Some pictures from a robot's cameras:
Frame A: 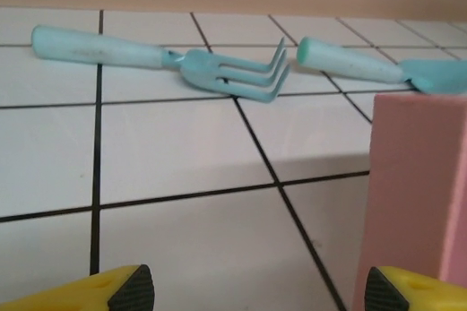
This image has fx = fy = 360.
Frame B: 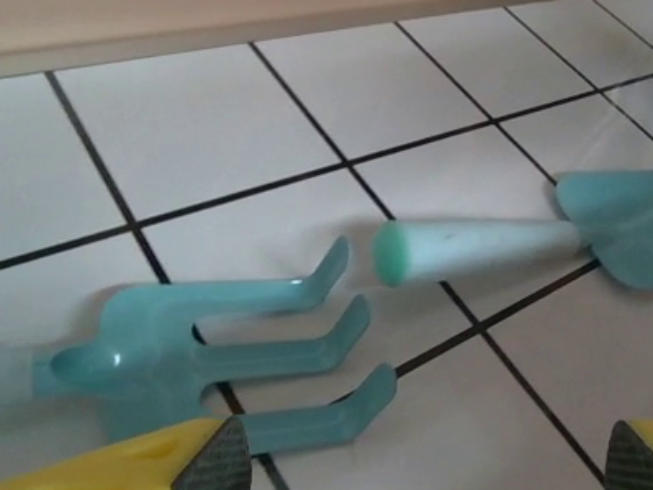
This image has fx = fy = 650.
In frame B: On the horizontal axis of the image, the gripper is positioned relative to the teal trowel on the left.
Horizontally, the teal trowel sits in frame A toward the right.
